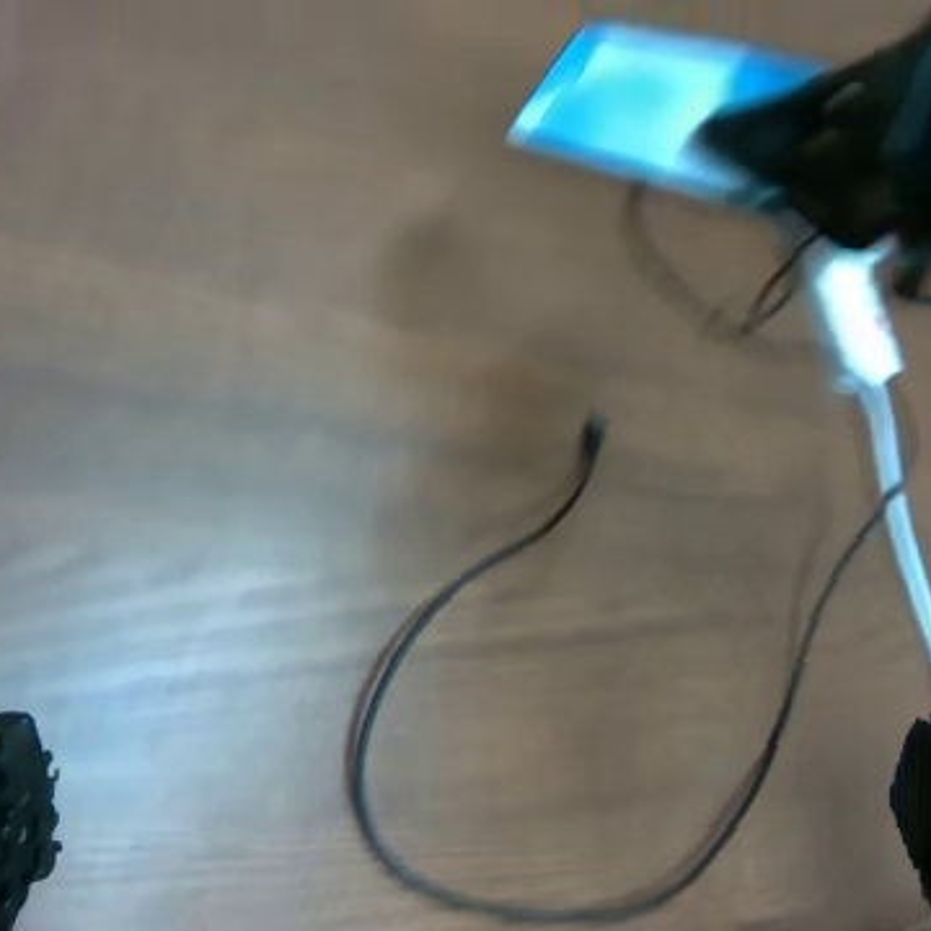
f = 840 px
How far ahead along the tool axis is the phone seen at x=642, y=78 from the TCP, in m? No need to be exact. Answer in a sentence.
In the gripper's forward direction, the gap from the tips to the phone seen at x=642, y=78 measures 0.39 meters.
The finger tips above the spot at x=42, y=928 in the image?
Yes.
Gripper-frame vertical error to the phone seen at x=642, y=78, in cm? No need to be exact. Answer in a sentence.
The up/down move of the end effector in its own frame that lines it up with the phone seen at x=642, y=78 is 6 centimeters up.
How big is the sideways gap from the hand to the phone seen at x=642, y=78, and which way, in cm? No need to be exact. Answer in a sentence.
The horizontal offset in the image from the tool tip to the phone seen at x=642, y=78 is 9 centimeters right.
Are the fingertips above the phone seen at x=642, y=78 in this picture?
No.
